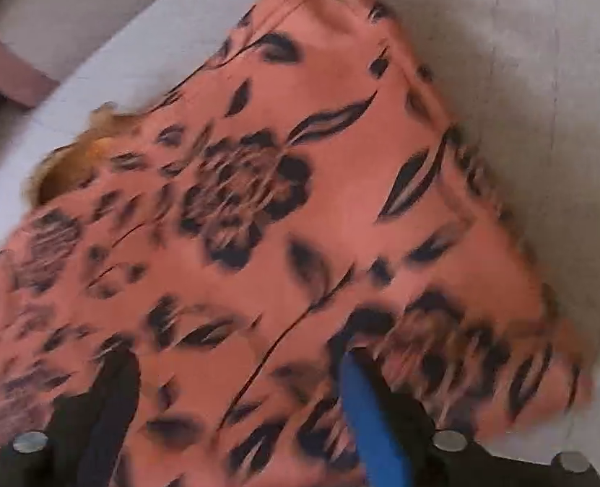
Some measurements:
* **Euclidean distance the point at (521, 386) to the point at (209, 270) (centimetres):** 14
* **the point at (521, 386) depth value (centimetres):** 12
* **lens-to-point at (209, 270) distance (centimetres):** 20
